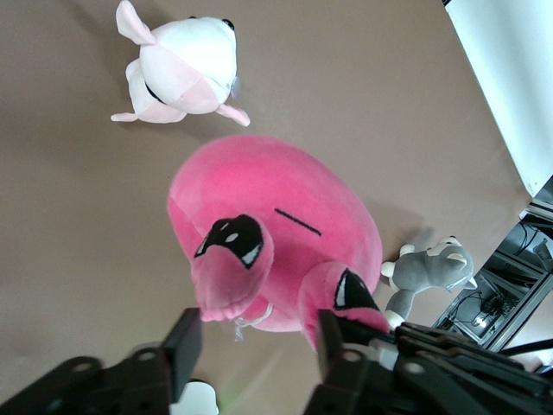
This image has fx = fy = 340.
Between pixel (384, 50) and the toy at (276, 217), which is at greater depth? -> I'd go with pixel (384, 50).
